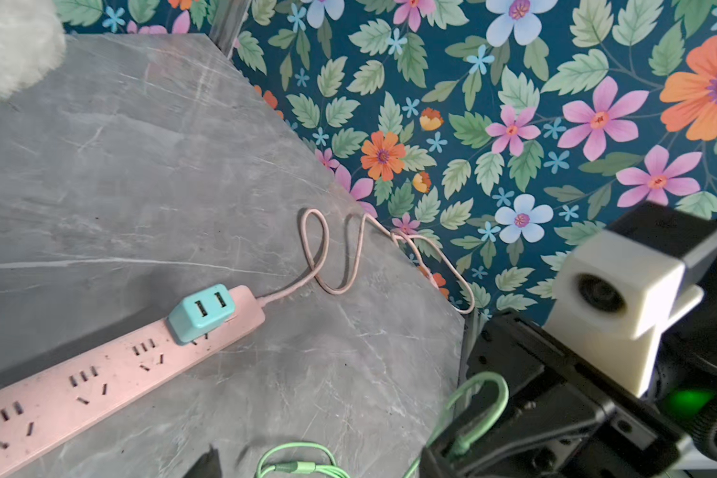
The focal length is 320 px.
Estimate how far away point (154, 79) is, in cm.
45.0
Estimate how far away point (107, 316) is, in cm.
27.5
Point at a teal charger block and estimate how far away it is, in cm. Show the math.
Position in the image: (203, 311)
Edge pixels: (170, 329), (230, 296)
Apparent span = sqrt((230 - 170)**2 + (329 - 296)**2) = 68 px
Physical span ~ 5.3 cm
Distance from the camera = focal length * physical span / apparent span = 320 * 5.3 / 68 = 24.9 cm
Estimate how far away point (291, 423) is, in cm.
33.1
